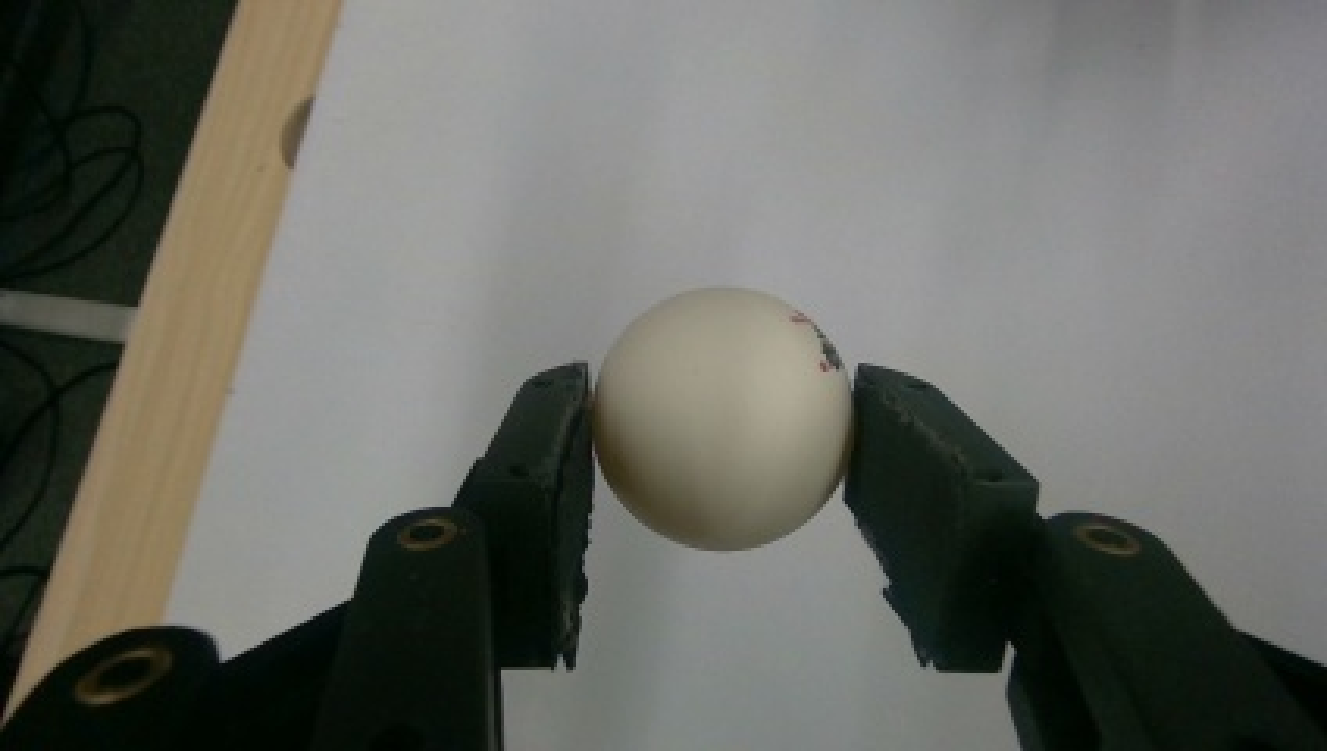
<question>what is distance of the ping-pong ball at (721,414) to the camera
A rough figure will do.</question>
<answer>Approximately 3in</answer>
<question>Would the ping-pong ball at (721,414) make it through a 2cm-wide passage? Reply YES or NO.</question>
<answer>NO</answer>
